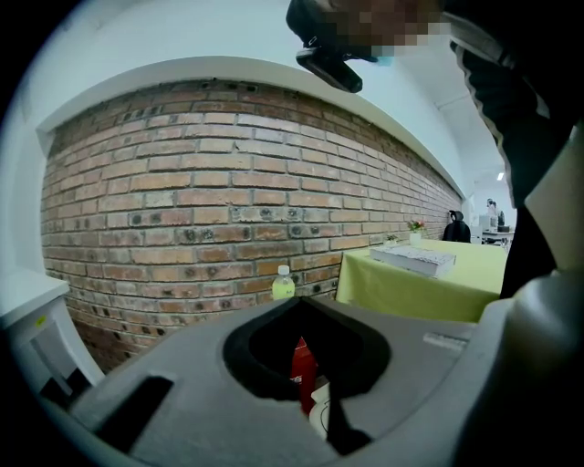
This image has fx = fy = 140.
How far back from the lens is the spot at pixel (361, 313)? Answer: About 0.066 meters from the camera.
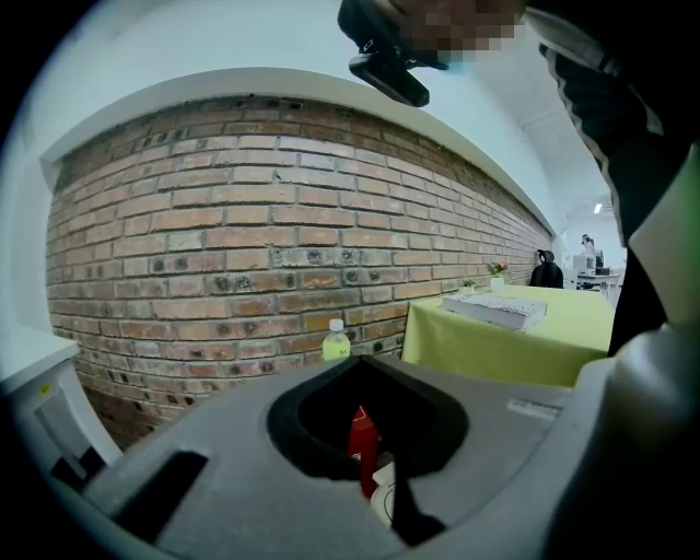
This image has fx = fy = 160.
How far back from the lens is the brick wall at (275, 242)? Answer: About 0.396 meters from the camera.
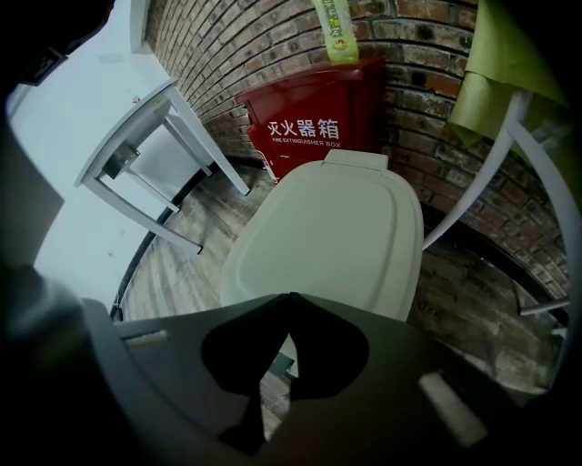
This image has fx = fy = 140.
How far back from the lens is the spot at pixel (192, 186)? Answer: About 1.255 meters from the camera.
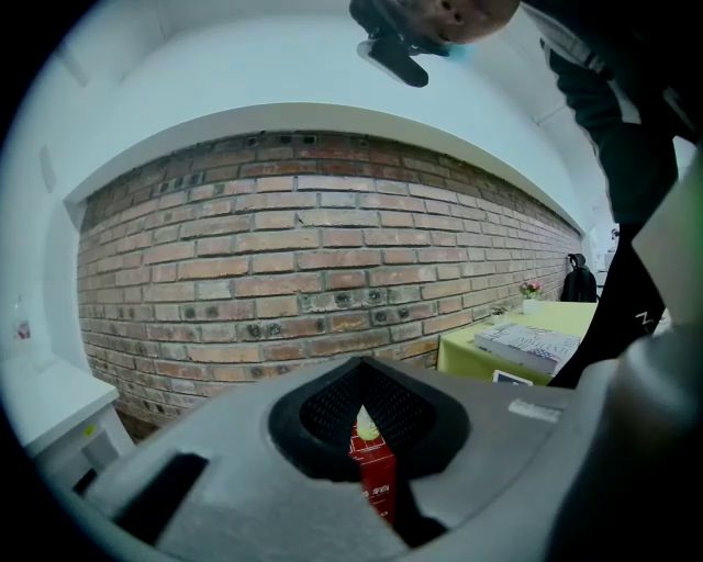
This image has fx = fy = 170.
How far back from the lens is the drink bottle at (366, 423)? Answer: About 0.326 meters from the camera.
